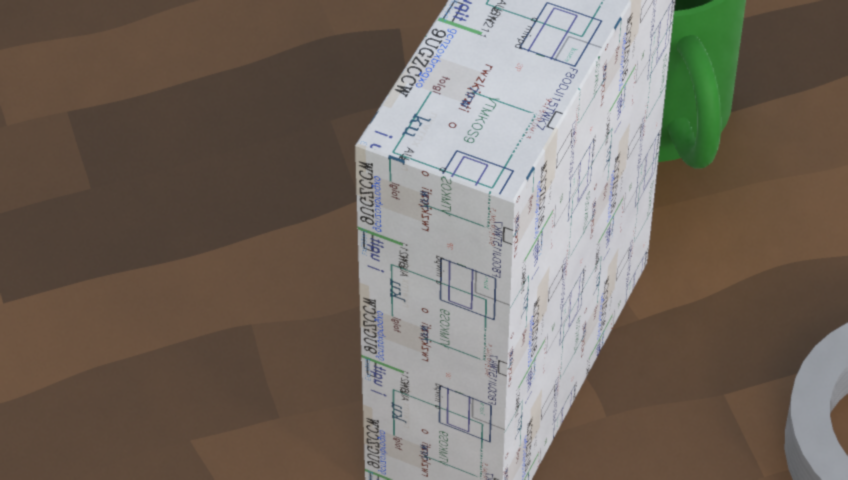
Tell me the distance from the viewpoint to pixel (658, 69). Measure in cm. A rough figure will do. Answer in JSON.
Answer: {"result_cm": 102}
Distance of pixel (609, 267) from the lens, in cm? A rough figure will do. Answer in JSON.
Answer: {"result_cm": 107}
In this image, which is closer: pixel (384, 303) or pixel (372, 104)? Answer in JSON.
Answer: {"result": "pixel (384, 303)"}
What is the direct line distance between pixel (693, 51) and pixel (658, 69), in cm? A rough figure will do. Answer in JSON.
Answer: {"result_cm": 8}
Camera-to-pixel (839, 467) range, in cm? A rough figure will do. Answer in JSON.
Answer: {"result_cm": 104}
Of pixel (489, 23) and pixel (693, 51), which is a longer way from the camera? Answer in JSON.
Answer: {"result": "pixel (693, 51)"}
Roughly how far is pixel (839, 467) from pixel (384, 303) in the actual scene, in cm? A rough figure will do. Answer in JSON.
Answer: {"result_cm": 20}
